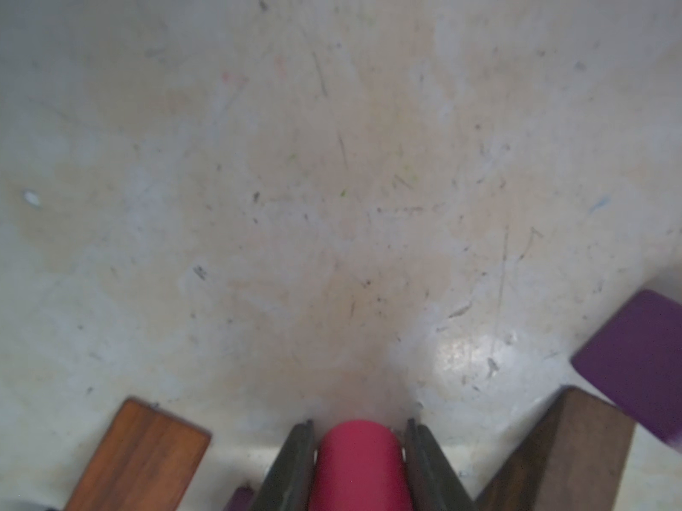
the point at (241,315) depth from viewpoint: 0.08m
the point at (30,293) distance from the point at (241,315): 0.06m
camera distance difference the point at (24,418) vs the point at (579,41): 0.03m
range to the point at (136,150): 0.07m
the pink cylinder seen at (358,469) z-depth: 0.07m
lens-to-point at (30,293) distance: 0.08m
